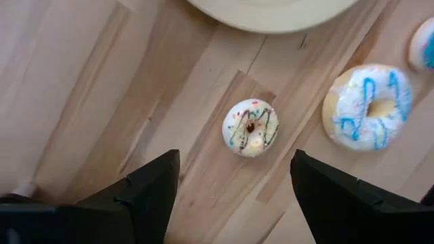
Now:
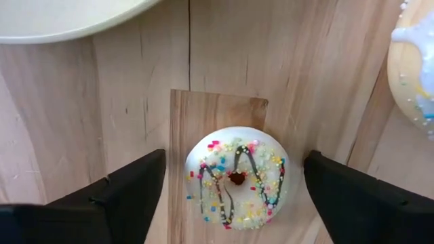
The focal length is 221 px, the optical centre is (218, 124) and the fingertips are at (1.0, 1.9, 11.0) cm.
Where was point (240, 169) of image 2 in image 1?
[261, 119]
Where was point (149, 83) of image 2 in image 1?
[231, 60]
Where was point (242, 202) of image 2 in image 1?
[251, 140]
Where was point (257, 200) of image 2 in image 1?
[259, 140]
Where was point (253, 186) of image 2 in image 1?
[260, 132]
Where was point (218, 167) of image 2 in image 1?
[254, 114]
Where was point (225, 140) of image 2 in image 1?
[260, 103]
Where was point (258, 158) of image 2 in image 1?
[271, 117]
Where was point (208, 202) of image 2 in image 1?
[239, 132]
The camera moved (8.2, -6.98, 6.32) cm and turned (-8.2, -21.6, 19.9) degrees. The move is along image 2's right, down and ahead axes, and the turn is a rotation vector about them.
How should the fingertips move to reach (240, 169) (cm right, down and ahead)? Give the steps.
Same point in image 1: (261, 119)
Lens distortion: small
Corrected for the turn = (261, 119) rotated by (8.2, 21.6, -19.9) degrees = (348, 51)
Shift in y = 51 − 169 = -118 px
Pixels from centre = 51 − 124 = -73 px
Depth = (focal length × move down − pixels from centre × move ahead) / shift = (221 × (-6.98) − (-73) × 6.32) / (-118) = (-1542.58 − (-461.36)) / (-118) = -1081.22 / (-118) = 9.2 cm
Right of the camera = (x − centre x) × depth / focal length = (240 − 218) × 9.2 / 221 = 0.9 cm
Down from the camera = (y − centre y) × depth / focal length = (169 − 124) × 9.2 / 221 = 1.9 cm
Offset = (right, down, depth) − fingertips = (0.9, 1.9, 9.2) − (1.0, 1.9, 11.0) = (-0.1, 0.0, -1.8) cm
Would closing now pinch that exact spot? yes
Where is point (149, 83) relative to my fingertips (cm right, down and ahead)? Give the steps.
Same point in image 1: (231, 60)
Lens distortion: small
Corrected for the turn = (231, 60) rotated by (8.2, 21.6, -19.9) degrees = (289, 1)
Shift in x = 289 − 149 = 140 px
Pixels from centre = 289 − 218 = 71 px
Depth = (focal length × move right − pixels from centre × move ahead) / shift = (221 × 8.2 − 71 × 6.32) / 140 = (1812.2 − 448.72) / 140 = 1363.48 / 140 = 9.7 cm
Right of the camera = (x − centre x) × depth / focal length = (149 − 218) × 9.7 / 221 = -3.0 cm
Down from the camera = (y − centre y) × depth / focal length = (83 − 124) × 9.7 / 221 = -1.8 cm
Offset = (right, down, depth) − fingertips = (-3.0, -1.8, 9.7) − (1.0, 1.9, 11.0) = (-4.0, -3.7, -1.3) cm
Would closing now pinch that exact spot? no
